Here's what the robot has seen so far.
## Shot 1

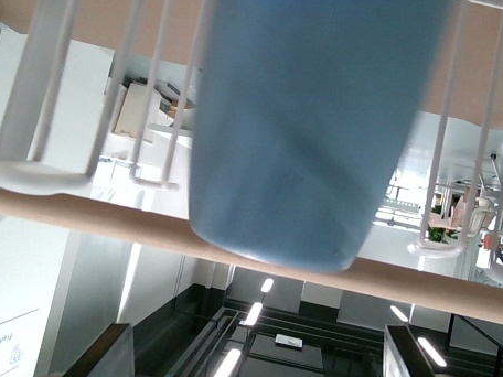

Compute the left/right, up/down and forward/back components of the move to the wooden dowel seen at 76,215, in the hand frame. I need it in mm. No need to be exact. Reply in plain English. The fingertips need to go 71 millimetres left, 45 millimetres up and 4 millimetres forward.
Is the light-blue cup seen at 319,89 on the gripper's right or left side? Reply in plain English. Should be right.
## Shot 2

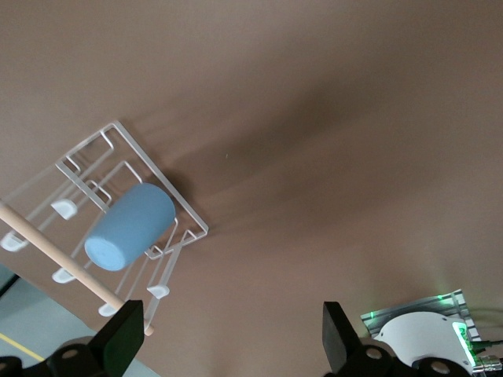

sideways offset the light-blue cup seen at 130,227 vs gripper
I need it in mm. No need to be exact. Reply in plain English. That's 143 millimetres left.
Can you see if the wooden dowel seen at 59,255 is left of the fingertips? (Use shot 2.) Yes.
